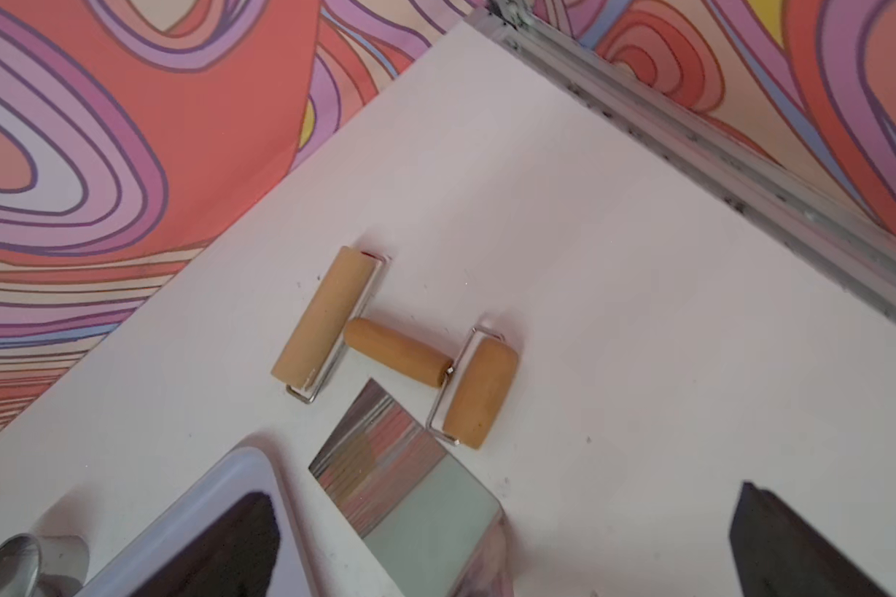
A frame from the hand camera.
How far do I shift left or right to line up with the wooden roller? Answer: left by 8.4cm
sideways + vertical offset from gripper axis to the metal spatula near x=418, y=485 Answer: left by 6.3cm, down by 18.7cm
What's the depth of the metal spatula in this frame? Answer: 31.8cm
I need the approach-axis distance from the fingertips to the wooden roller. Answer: 21.1cm
